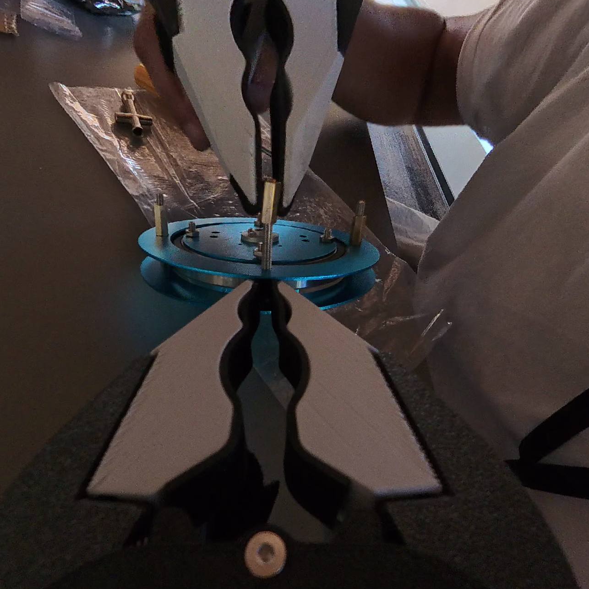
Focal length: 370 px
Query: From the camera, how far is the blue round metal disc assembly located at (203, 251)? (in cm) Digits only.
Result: 15.8
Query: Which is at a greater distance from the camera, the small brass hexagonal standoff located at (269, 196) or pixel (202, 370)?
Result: small brass hexagonal standoff located at (269, 196)
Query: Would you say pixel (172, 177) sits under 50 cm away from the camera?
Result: yes
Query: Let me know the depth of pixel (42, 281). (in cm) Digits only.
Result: 17.4
